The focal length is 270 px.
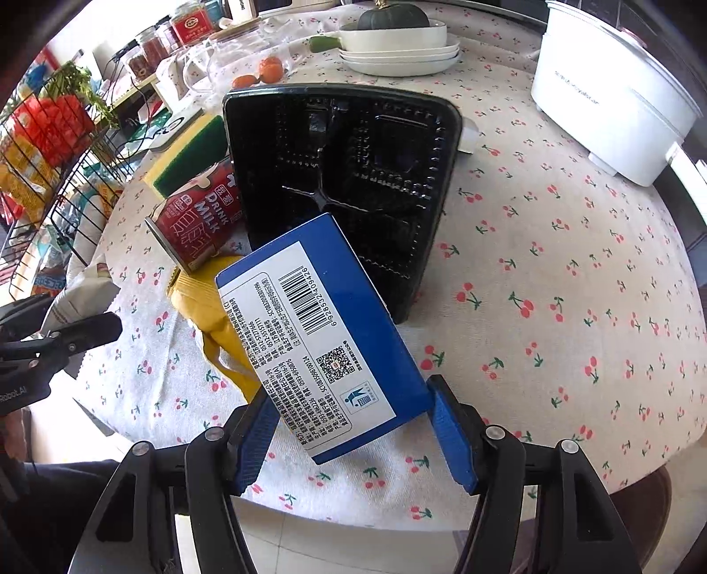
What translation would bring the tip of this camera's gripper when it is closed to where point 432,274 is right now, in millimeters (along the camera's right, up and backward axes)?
(44, 57, -24)

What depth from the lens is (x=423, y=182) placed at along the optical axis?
0.081m

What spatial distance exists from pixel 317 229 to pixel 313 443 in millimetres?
85

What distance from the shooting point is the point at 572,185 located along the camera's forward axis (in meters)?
0.171

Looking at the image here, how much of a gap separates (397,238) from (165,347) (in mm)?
179

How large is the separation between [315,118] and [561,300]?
17.0 cm

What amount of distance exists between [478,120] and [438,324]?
0.229 m

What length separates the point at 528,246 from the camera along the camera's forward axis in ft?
0.502

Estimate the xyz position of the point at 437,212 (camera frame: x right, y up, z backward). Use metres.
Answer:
(0.028, 0.034, -0.086)

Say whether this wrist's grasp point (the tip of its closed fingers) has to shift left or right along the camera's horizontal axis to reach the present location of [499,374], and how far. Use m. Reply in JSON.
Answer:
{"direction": "right", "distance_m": 0.076}

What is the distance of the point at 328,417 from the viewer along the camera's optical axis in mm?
99

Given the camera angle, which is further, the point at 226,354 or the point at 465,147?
the point at 465,147

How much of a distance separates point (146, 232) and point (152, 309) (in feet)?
0.328

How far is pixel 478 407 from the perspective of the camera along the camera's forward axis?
12.2 cm

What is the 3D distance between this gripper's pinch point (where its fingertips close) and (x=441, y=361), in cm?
4.5

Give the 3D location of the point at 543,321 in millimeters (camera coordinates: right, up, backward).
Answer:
(112, -6, -134)

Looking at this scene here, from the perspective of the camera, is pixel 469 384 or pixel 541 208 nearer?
pixel 469 384

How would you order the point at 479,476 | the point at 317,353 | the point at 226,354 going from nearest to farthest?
the point at 479,476
the point at 317,353
the point at 226,354

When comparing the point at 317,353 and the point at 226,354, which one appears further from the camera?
the point at 226,354

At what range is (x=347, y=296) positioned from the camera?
3.98 inches

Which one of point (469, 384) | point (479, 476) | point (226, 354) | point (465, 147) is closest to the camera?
point (479, 476)

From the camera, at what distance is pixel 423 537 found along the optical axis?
10.7 centimetres

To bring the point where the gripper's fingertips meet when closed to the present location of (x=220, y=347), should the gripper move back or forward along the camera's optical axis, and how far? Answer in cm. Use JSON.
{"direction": "forward", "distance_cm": 2.1}

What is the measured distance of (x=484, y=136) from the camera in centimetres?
19.8

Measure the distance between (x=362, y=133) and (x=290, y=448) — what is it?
14.9cm

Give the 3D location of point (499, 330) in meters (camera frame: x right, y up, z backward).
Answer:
(0.080, -0.011, -0.136)

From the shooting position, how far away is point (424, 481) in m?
0.112
